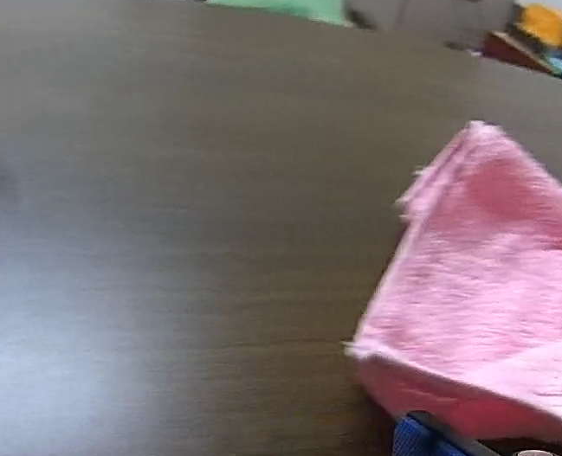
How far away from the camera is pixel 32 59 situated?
0.354 m

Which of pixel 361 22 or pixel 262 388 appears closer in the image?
pixel 262 388

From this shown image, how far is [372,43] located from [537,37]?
1.023 meters

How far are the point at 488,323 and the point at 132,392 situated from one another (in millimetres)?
127

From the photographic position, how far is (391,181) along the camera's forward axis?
13.49 inches

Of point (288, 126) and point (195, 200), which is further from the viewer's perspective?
point (288, 126)

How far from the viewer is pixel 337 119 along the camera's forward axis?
1.290ft

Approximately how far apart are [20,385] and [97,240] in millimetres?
76

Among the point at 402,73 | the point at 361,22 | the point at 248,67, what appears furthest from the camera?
the point at 361,22

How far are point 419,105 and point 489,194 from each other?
0.757ft

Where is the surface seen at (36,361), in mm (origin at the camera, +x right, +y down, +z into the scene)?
(-70, 39, 175)

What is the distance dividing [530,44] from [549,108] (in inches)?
35.88

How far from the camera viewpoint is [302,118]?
37.9cm

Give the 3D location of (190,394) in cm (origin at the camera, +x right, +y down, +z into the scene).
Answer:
(-2.6, 4.8, 18.3)

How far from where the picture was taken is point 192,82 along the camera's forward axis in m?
0.383

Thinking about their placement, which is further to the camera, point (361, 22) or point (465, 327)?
point (361, 22)

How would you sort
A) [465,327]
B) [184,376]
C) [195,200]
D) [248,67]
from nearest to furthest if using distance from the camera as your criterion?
1. [184,376]
2. [465,327]
3. [195,200]
4. [248,67]

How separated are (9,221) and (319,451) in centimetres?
13.8

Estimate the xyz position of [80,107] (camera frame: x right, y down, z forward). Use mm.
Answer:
(-101, -63, 317)

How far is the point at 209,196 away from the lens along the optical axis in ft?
0.911

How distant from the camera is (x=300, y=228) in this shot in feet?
0.907

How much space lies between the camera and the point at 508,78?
64.9 centimetres

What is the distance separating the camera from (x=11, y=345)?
177 mm
